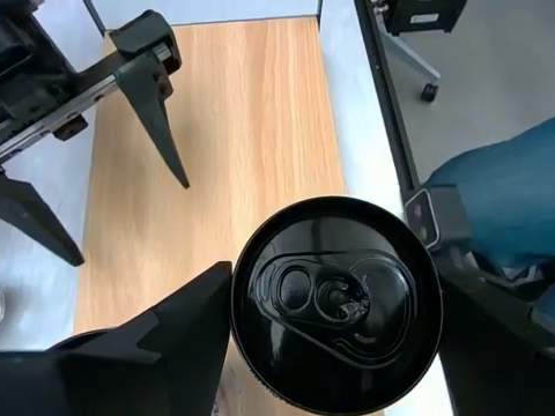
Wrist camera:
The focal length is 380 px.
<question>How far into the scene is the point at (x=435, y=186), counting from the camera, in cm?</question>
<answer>Roughly 28.1 centimetres</answer>
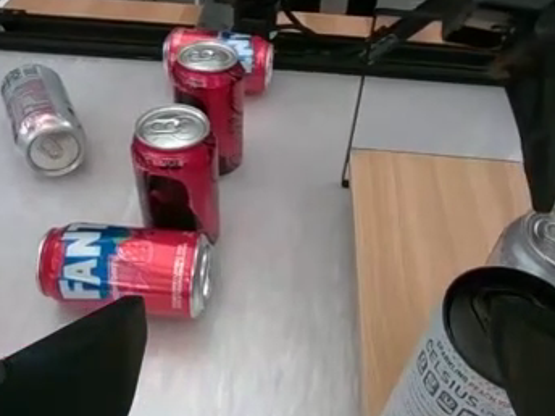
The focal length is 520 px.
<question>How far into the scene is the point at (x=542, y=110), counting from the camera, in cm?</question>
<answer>Roughly 24.2 centimetres</answer>
